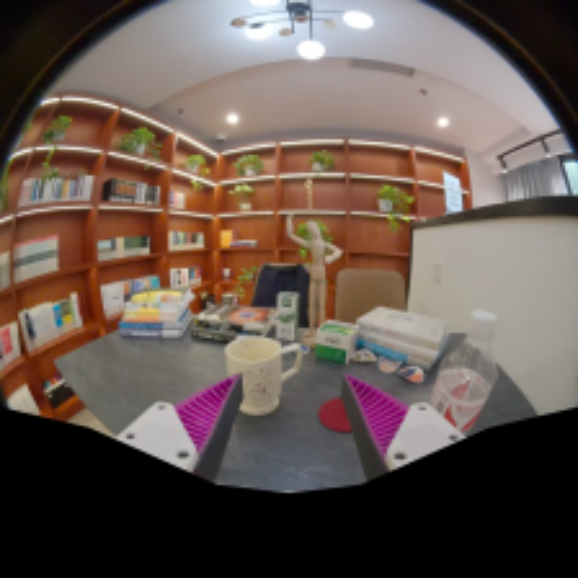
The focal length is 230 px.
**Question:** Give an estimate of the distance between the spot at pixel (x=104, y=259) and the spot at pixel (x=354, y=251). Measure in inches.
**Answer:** approx 95.2in

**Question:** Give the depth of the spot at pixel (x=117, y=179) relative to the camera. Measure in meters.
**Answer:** Looks like 1.211m.

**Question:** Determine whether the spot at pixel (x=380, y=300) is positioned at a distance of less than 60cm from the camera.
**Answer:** no

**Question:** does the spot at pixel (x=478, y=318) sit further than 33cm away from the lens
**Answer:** no

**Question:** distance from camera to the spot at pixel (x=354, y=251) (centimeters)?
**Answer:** Roughly 238.7cm.

